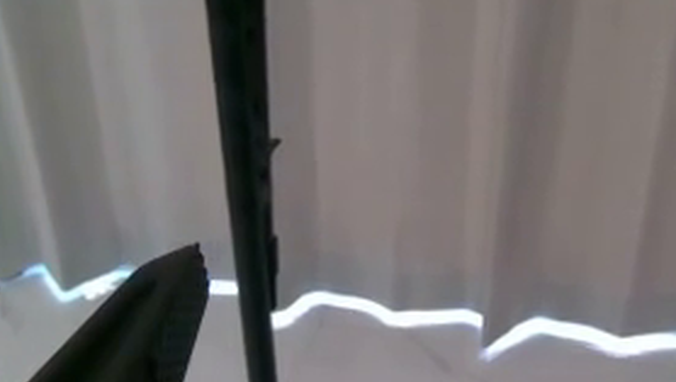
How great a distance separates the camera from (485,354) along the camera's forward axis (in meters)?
1.33

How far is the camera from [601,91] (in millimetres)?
1202

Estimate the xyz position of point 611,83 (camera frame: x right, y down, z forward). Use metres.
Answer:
(0.423, -0.165, 1.191)

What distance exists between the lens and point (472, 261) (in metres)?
1.36

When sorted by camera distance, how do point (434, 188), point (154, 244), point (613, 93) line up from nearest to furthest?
1. point (613, 93)
2. point (434, 188)
3. point (154, 244)

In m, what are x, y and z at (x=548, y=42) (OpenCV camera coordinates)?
(0.322, -0.223, 1.190)

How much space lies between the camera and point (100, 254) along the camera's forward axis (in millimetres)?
1565

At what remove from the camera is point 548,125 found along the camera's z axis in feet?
4.07

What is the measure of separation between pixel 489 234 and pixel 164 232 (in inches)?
24.07

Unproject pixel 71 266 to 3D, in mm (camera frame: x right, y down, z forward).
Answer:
(-488, 146, 1546)

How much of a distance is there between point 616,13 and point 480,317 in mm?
565

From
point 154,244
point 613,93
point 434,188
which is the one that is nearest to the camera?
point 613,93

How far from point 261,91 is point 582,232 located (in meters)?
0.94

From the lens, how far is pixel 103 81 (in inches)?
56.54

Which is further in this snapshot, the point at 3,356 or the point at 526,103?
the point at 3,356

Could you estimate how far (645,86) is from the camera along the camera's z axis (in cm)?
116.8

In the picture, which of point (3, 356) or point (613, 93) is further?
point (3, 356)

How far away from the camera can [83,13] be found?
4.567 ft

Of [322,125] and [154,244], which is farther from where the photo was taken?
[154,244]

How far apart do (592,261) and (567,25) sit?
406 millimetres

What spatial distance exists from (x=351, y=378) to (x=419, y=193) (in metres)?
0.33

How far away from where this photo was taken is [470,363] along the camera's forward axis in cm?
131.6

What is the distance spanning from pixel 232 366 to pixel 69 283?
410mm
